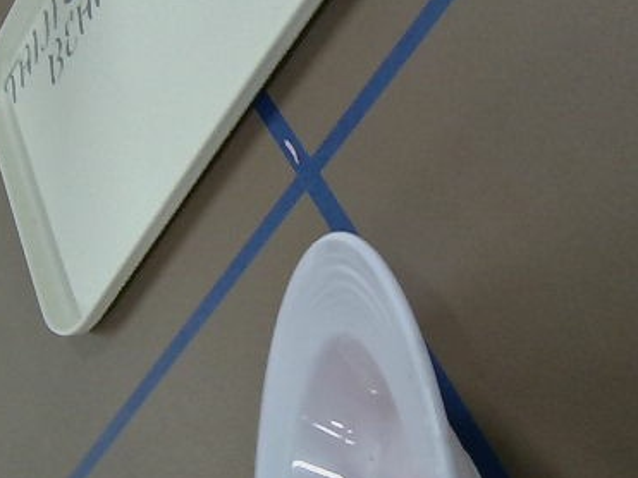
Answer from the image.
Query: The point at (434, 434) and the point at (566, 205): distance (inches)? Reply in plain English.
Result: The segment joining the point at (434, 434) and the point at (566, 205) has a length of 4.9 inches.
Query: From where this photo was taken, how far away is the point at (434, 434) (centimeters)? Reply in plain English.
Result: The estimated depth of the point at (434, 434) from the camera is 15.5 centimeters.
